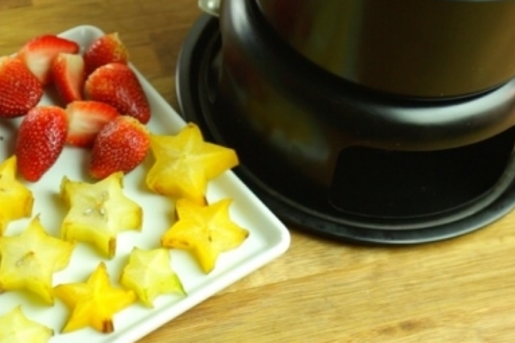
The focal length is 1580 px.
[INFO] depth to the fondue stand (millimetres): 728
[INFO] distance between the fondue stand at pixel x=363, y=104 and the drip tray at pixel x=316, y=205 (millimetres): 71
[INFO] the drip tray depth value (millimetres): 776
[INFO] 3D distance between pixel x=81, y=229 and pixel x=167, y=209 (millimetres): 49
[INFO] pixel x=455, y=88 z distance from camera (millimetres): 719
